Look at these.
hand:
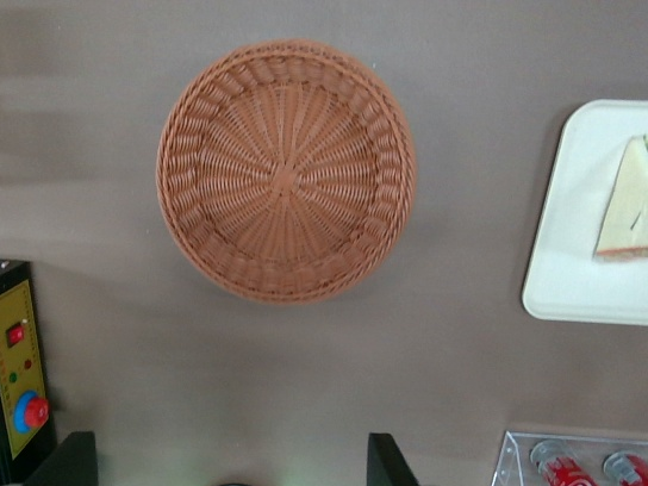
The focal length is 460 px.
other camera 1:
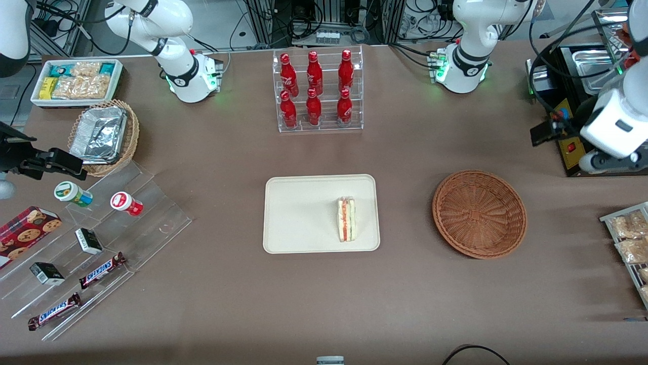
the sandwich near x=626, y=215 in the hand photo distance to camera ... 55.6 centimetres
